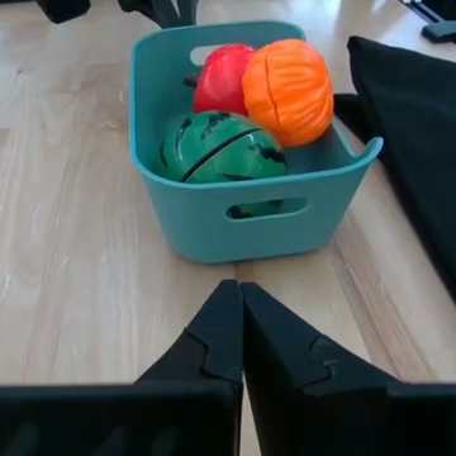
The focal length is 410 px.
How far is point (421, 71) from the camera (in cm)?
27.3
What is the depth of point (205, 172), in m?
0.175
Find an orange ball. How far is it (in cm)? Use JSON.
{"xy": [285, 77], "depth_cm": 19.0}
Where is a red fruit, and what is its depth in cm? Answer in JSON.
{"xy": [218, 94], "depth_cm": 22.6}
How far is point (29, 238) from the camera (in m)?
0.222
